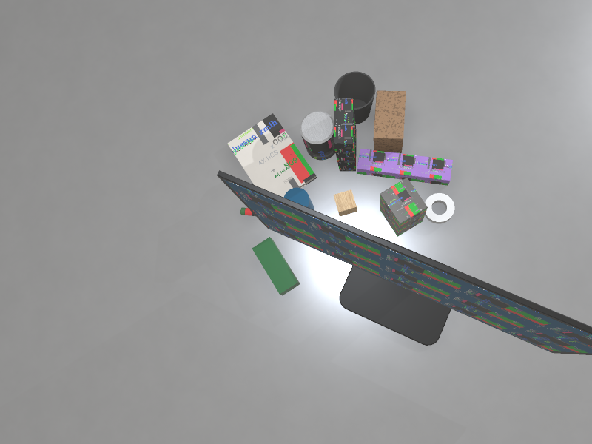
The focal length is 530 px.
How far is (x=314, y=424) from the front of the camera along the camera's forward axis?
1084 mm

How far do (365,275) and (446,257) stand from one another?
17.4 centimetres

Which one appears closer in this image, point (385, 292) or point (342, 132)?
point (342, 132)

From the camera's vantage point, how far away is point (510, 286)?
3.567 feet

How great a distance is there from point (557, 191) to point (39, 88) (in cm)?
126.3

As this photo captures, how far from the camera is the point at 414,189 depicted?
1.031m

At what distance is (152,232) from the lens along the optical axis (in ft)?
4.035

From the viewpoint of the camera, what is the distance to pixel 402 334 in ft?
3.575

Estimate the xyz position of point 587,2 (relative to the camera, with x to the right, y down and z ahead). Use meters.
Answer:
(0.656, -0.494, 1.196)

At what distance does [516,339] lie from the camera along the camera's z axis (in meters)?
1.063

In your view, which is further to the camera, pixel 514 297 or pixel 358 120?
pixel 358 120

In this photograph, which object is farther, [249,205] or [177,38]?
[177,38]

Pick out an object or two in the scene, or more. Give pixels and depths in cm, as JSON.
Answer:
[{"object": "box", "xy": [345, 134], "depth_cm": 102.7}, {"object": "can", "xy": [318, 135], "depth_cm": 110.4}, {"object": "cup", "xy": [357, 91], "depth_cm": 119.2}]

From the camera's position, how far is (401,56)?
123.4 centimetres

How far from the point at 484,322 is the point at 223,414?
563 mm

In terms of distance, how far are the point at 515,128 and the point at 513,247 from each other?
26.4cm

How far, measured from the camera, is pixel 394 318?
1098 millimetres

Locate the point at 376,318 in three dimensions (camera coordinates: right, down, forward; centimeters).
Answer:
(16.7, 20.0, 110.3)
